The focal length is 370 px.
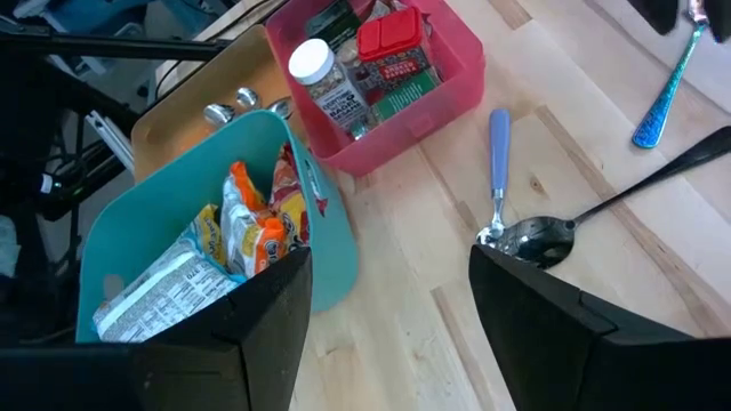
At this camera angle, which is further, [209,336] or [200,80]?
[200,80]

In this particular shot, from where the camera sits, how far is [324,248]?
311 millimetres

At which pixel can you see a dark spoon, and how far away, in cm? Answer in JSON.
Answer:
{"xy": [546, 238], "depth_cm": 30.1}

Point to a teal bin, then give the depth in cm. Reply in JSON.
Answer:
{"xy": [331, 265], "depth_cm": 32.8}

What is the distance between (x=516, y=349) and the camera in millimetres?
90

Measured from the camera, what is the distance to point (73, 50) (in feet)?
1.521

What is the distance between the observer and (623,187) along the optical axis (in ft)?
0.996

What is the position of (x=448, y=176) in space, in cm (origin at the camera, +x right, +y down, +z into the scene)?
(8.5, -2.8, 37.6)

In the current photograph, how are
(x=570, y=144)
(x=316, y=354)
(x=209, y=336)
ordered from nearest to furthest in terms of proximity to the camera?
(x=209, y=336), (x=570, y=144), (x=316, y=354)

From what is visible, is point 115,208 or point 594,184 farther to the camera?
point 115,208

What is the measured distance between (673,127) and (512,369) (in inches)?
12.55

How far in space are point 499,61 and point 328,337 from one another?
0.338 metres

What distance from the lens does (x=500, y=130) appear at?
35.9 cm

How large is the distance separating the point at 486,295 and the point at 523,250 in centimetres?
21.8

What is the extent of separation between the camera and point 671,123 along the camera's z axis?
303mm

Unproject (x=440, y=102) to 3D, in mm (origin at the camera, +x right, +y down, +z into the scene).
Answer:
(74, -98, 358)

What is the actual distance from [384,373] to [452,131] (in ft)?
0.812

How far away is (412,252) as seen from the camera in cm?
36.6

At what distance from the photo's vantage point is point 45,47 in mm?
451
